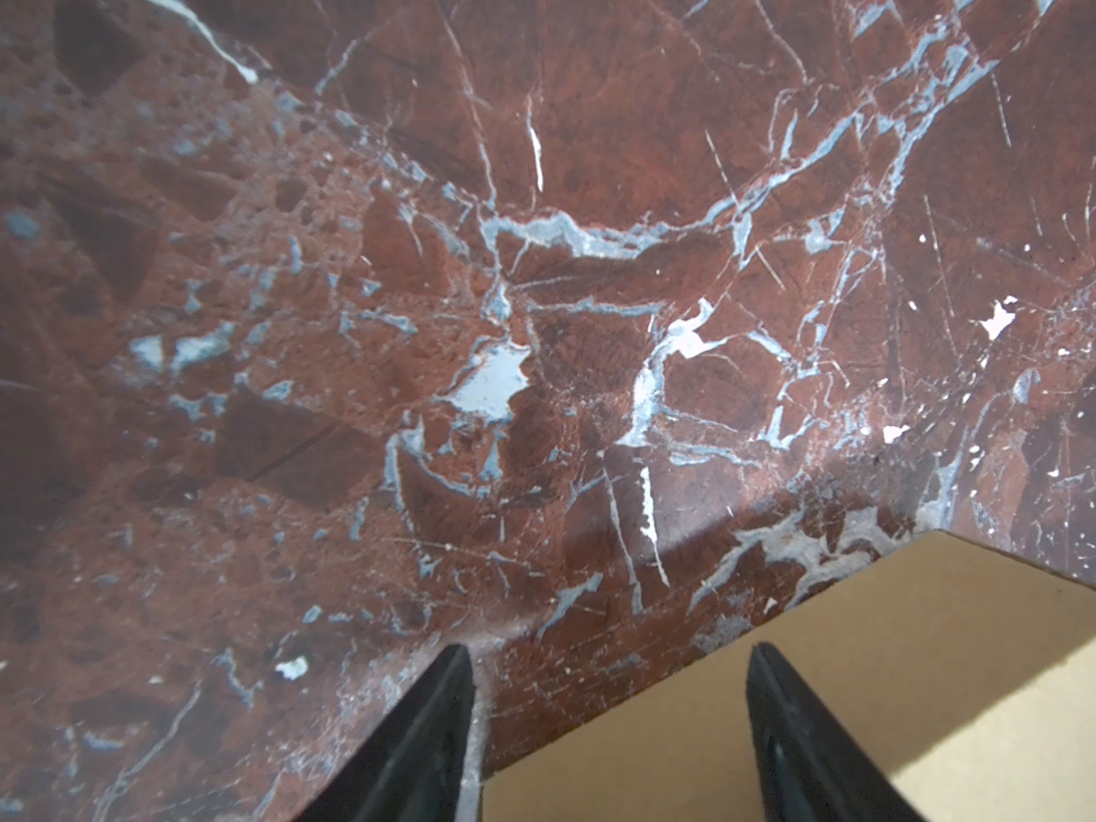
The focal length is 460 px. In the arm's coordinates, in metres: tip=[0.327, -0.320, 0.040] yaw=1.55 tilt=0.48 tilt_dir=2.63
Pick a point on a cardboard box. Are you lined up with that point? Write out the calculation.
Cardboard box: at (1030, 703)
Going straight down, the gripper lands at: (584, 604)
Error right in the image ~ 0.079 m
Error up in the image ~ -0.004 m
Image right, in the arm's axes = (cos(yaw), sin(yaw)) = (cos(1.55), sin(1.55)) = (0.021, 1.000)
Image up, in the arm's axes = (-sin(yaw), cos(yaw)) = (-1.000, 0.021)
Move = error right * image right + error up * image up = 0.079 * (0.021, 1.000) + (-0.004) * (-1.000, 0.021) = (0.006, 0.079) m
Goal = tip + move = (0.327, -0.320) + (0.006, 0.079) = (0.333, -0.241) m
Length of the move = sqrt(0.006**2 + 0.079**2) = 0.079 m
Lined up (within 0.02 m)? 0.079 >= 0.02, so no
